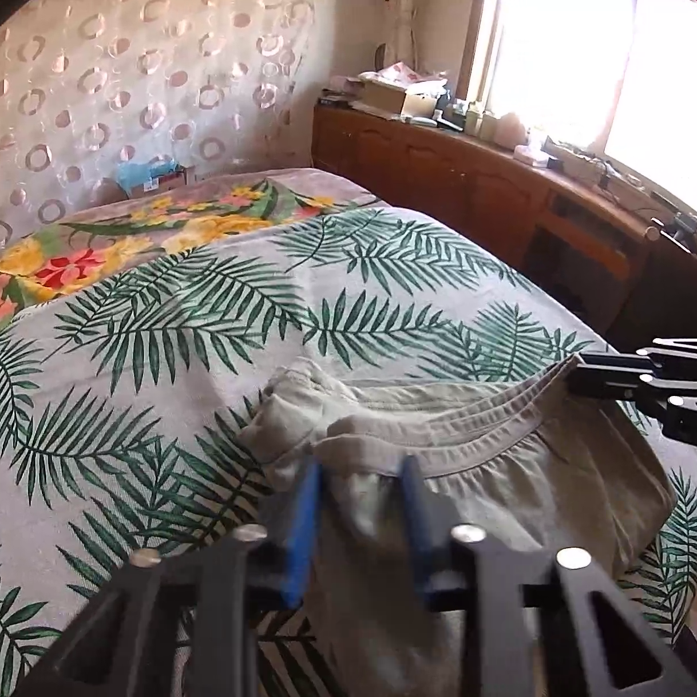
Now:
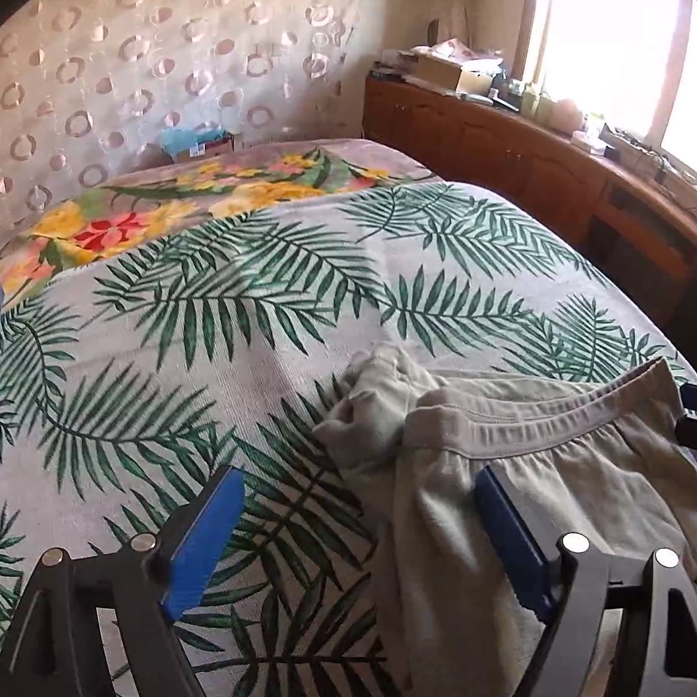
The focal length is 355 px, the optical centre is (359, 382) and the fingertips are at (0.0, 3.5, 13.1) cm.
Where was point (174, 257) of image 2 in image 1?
[125, 294]
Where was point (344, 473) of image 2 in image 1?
[265, 470]
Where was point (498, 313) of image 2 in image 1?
[415, 326]
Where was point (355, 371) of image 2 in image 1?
[273, 383]
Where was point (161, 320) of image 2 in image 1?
[113, 351]
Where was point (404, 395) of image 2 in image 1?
[318, 400]
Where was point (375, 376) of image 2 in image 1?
[289, 386]
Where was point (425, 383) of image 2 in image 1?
[339, 392]
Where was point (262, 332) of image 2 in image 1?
[199, 357]
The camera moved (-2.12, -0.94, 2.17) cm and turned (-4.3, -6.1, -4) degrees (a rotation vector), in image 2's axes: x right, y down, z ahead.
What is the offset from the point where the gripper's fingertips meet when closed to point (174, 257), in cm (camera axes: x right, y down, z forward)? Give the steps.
Same point in image 1: (125, 294)
Lens distortion: too large to triangulate
Depth ≈ 22.3 cm
Right of the camera ≈ -13.6 cm
Down from the camera ≈ -9.2 cm
From the fingertips = (right, down, depth) - fingertips = (-13.6, -9.2, 22.3) - (0.0, 3.5, 13.1) = (-13.6, -12.7, 9.2) cm
Between the fingers? no
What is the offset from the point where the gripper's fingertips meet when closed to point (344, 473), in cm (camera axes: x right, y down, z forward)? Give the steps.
Same point in image 1: (265, 470)
Lens distortion: too large to triangulate
Depth ≈ 13.7 cm
Right of the camera = (x - centre x) * depth / focal length = (344 - 359) * 13.7 / 355 = -0.6 cm
Down from the camera = (y - centre y) * depth / focal length = (473 - 382) * 13.7 / 355 = 3.5 cm
From the fingertips = (right, down, depth) - fingertips = (-0.6, 3.5, 13.7) - (0.0, 3.5, 13.1) = (-0.6, 0.0, 0.6) cm
Between the fingers? maybe
